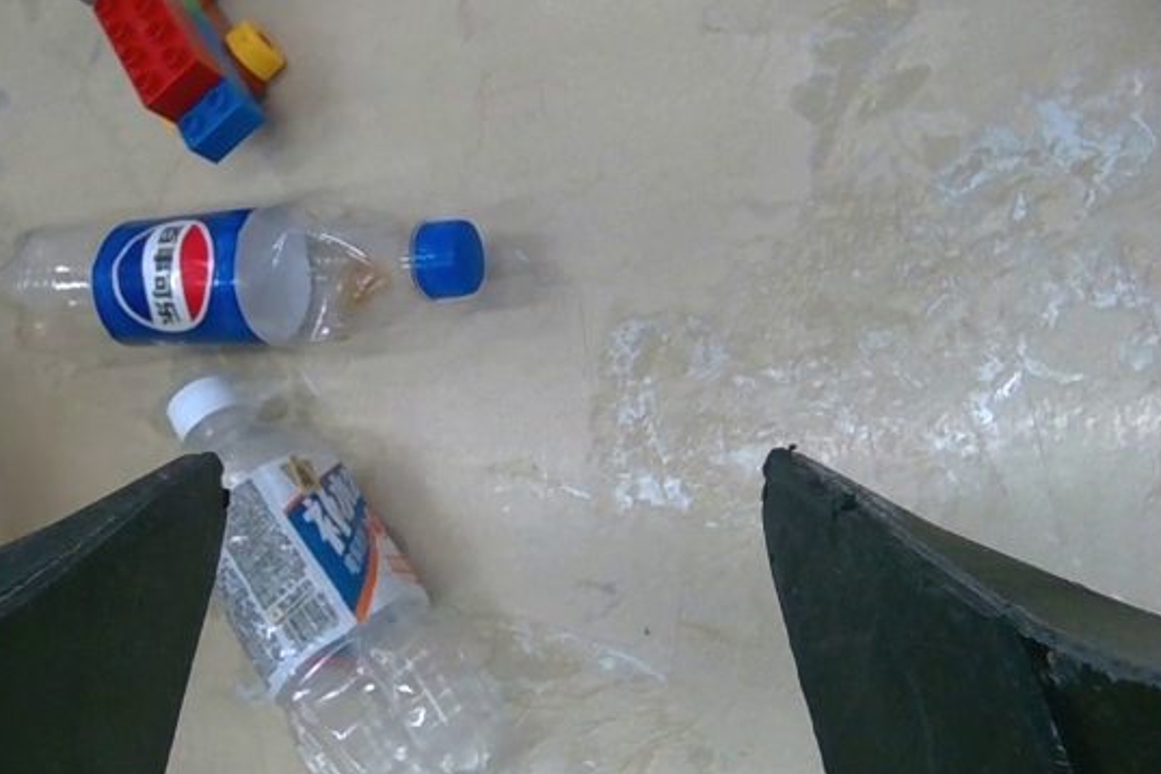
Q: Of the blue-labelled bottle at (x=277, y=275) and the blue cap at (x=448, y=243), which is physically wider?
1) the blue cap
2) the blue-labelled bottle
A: 2
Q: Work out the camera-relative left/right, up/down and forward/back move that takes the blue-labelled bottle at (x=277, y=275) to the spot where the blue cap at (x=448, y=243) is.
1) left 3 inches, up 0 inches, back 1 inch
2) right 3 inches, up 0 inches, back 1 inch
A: 2
